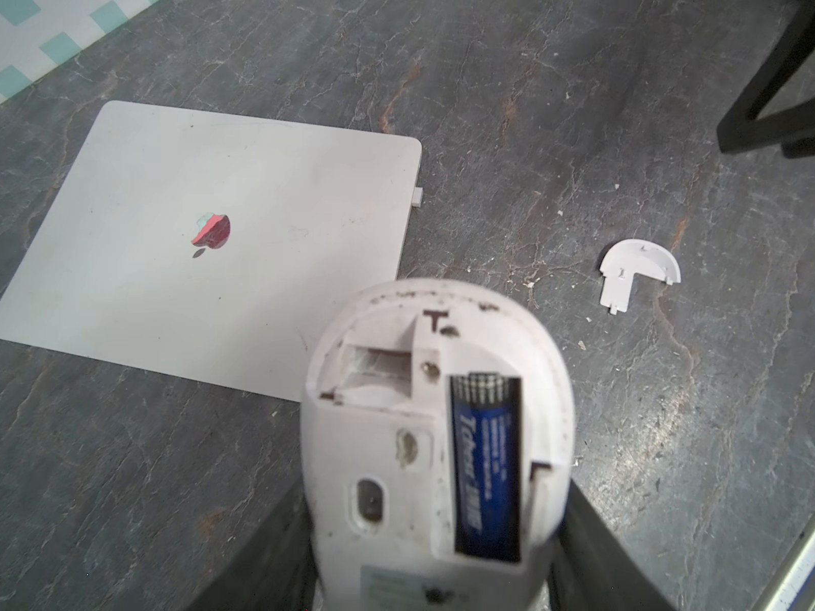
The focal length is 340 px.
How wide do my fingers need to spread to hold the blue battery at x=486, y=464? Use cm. about 1.3 cm
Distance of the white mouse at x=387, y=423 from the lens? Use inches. about 2.7 in
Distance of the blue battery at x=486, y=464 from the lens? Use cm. about 6.9 cm
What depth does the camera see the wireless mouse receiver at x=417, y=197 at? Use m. about 0.279 m
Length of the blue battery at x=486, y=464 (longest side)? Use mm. about 38 mm
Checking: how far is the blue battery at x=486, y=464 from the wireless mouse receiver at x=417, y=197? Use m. about 0.237 m
